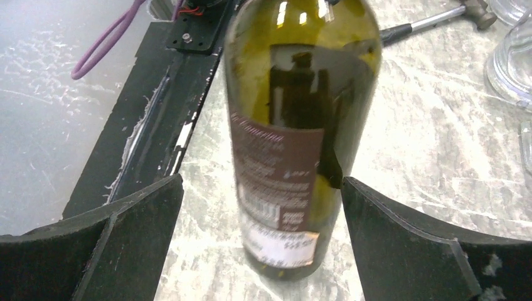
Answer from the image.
Taken left-right from the claw, the black rail near (156, 113) is located 0.14 metres left.
Ignoring sideways offset, the black rail near (156, 113) is ahead of the fingertips along the gripper's pointing direction by 0.18 metres.
Right now, the bottle near (295, 138) is 0.04 metres from the gripper tips.
